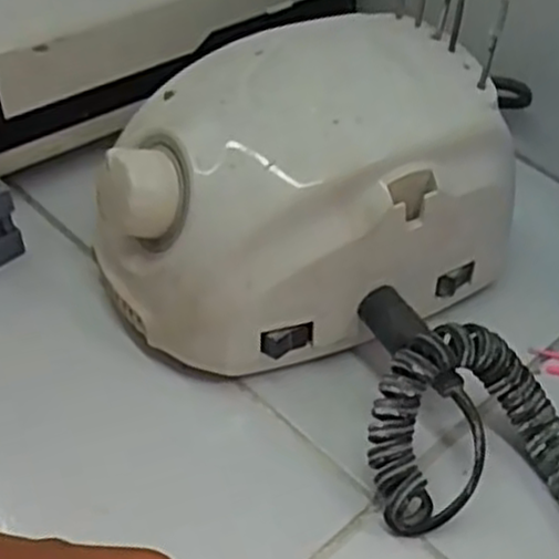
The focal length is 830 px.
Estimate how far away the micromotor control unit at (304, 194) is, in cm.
29.9
